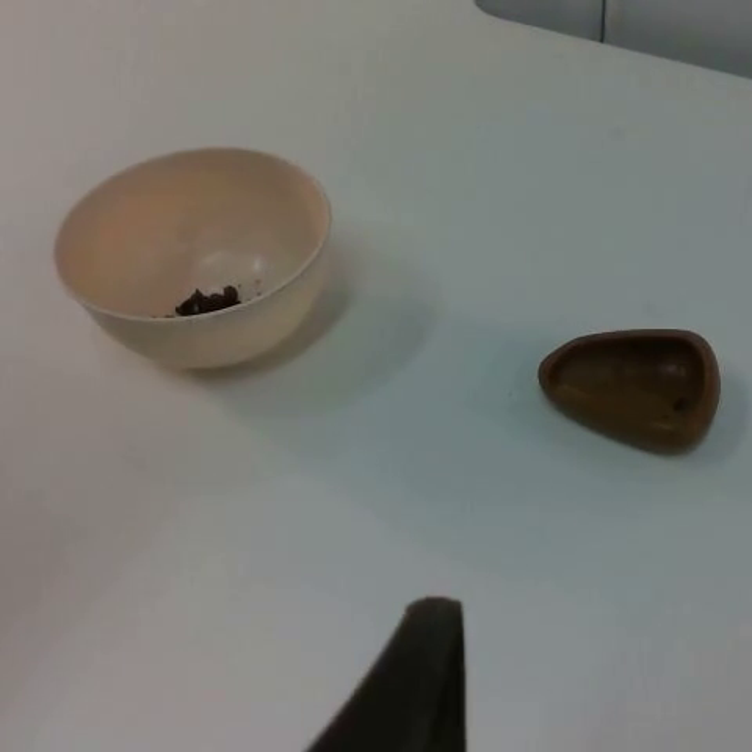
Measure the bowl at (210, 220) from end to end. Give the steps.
Physical size ≈ 13.8 cm
Edges: (55, 258), (321, 258)
Size in the image = 321 - 55 = 266 px
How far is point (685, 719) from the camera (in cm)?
39.7
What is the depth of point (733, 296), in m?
0.568
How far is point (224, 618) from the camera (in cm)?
43.2
